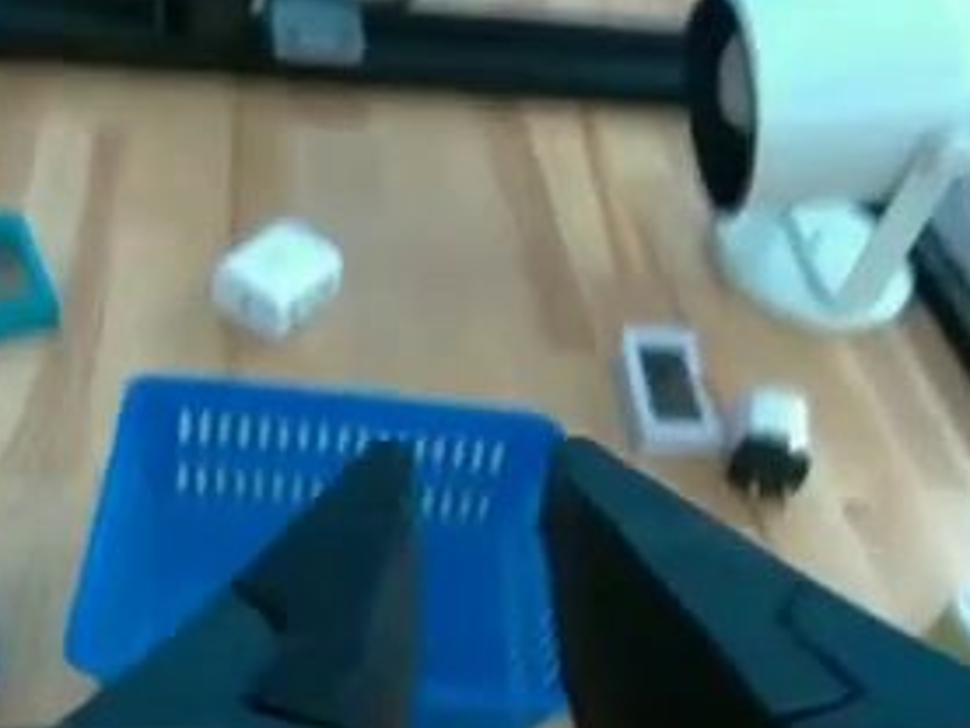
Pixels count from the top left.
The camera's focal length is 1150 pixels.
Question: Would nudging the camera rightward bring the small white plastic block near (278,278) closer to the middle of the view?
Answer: No.

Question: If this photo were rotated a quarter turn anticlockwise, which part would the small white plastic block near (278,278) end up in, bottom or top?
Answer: Bottom.

